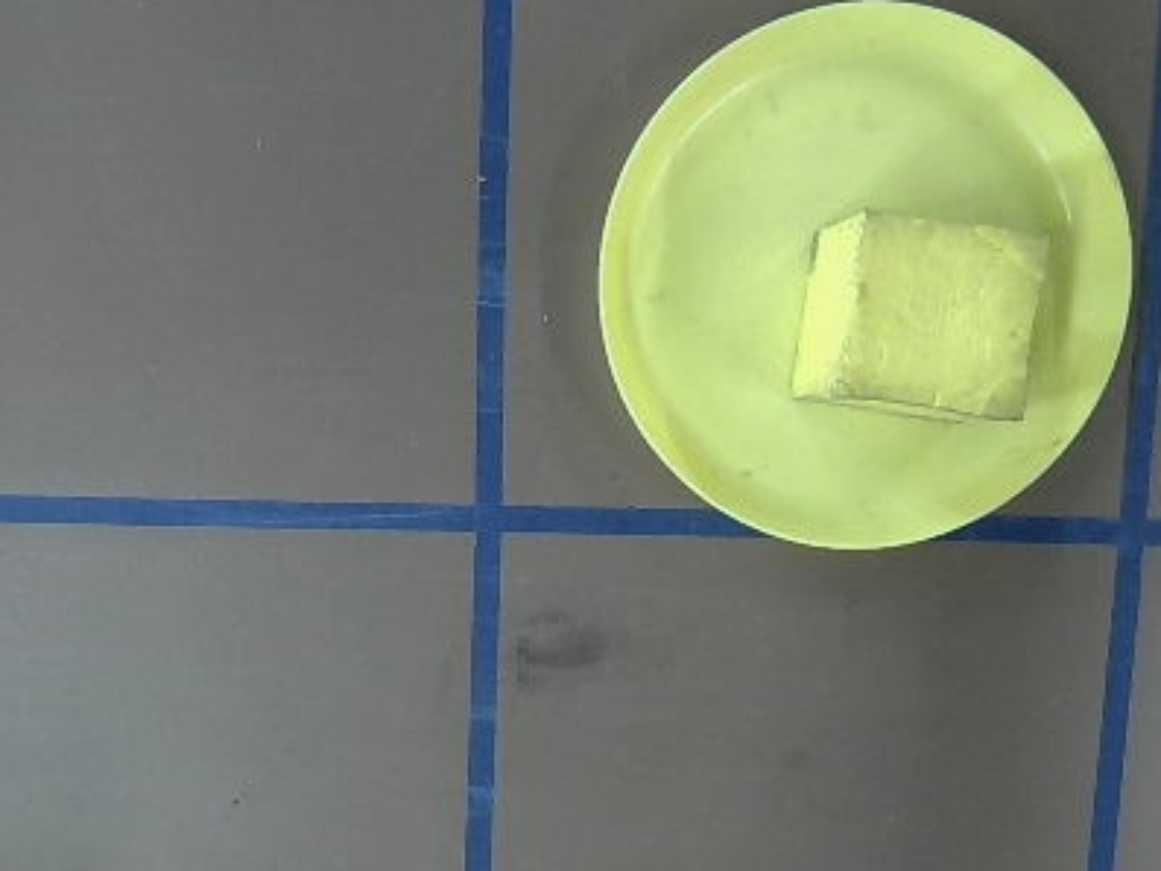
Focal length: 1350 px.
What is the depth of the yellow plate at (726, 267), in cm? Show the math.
True size: about 18.6 cm
Edge pixels: (670, 471), (1061, 80)
Apparent size = sqrt((1061 - 670)^2 + (471 - 80)^2) = 553 px
Depth = focal length * true size / apparent size = 1350 * 18.6 / 553 = 45.4 cm
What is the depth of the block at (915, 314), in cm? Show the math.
True size: about 7.8 cm
Edge pixels: (803, 300), (1035, 331)
Apparent size = sqrt((1035 - 803)^2 + (331 - 300)^2) = 234 px
Depth = focal length * true size / apparent size = 1350 * 7.8 / 234 = 45.0 cm
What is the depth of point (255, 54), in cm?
47.2
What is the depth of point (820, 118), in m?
0.474
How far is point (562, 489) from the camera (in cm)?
49.5
